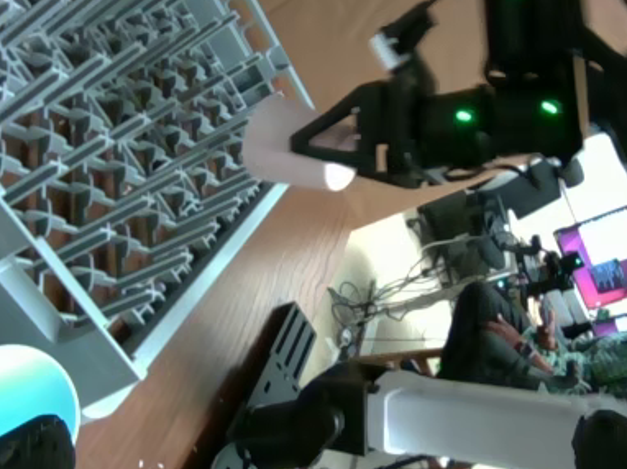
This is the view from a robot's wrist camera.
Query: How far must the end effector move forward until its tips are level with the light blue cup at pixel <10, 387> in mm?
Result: The fingertips would come level with the light blue cup at pixel <10, 387> after a forward move of 167 millimeters.
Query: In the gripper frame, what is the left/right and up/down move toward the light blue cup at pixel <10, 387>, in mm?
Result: The in-plane displacement from the gripper axis to the light blue cup at pixel <10, 387> amounts to 180 millimeters to the left and 131 millimeters down.
